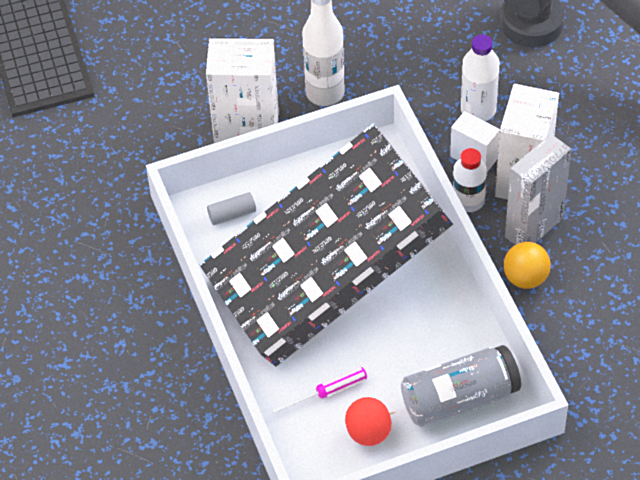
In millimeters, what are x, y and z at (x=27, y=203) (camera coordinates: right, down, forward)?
(-438, -55, 3056)

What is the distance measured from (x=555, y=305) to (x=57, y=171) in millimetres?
778

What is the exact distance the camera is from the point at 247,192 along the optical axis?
301.8 cm

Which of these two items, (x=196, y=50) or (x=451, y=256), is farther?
(x=196, y=50)

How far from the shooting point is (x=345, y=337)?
2.900m

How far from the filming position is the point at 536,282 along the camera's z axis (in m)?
2.906

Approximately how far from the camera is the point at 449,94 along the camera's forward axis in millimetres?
3153

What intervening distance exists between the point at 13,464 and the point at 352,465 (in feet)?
1.526

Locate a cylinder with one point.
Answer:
[231,208]

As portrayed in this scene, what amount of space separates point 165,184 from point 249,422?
42.6 cm

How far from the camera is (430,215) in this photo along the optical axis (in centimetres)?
280.5

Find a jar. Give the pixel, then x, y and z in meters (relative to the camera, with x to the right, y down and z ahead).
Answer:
[460, 385], at (0.191, 0.197, 2.769)

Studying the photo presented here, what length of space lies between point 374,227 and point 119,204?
1.429 feet

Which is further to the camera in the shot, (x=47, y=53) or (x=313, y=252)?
(x=47, y=53)

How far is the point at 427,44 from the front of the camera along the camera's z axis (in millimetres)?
3212

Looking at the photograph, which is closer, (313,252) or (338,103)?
(313,252)

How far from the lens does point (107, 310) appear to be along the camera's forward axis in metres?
2.941

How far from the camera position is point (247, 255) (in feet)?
9.489

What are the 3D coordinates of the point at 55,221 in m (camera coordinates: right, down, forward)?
(-0.393, -0.027, 3.035)
